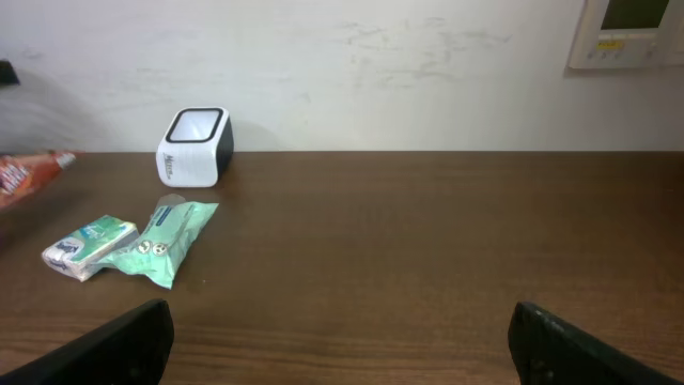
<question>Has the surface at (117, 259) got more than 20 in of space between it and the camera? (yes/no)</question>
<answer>No.</answer>
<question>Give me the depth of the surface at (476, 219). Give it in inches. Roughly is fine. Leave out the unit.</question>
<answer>17</answer>
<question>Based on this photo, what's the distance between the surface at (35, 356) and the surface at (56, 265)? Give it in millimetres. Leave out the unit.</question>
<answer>100</answer>
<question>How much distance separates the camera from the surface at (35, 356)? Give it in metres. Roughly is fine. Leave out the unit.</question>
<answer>0.28</answer>
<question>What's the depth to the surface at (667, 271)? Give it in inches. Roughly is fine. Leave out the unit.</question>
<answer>14</answer>
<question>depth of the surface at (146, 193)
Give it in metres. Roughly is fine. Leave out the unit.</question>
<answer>0.51</answer>
